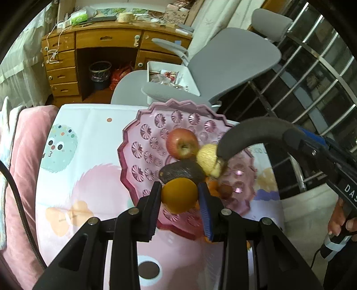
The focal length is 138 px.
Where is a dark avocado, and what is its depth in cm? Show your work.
Pixel: (181, 173)
Endpoints: (159, 170), (203, 171)
Apparent span = √((203 − 159)² + (171 − 170)²) = 44 px
Physical span ≈ 8.1 cm
Depth = focal length × physical span / apparent span = 138 × 8.1 / 44 = 25.4 cm
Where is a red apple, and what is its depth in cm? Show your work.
Pixel: (182, 144)
Endpoints: (165, 143), (199, 144)
Apparent span = √((199 − 165)² + (144 − 143)²) = 34 px
Physical span ≈ 6.4 cm
Depth = focal length × physical span / apparent span = 138 × 6.4 / 34 = 26.0 cm
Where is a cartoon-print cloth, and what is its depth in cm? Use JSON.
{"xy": [74, 169], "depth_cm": 21.3}
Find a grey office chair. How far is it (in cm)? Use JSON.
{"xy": [223, 60], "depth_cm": 49.4}
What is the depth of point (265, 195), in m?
0.339
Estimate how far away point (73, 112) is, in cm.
26.4
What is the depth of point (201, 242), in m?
0.230
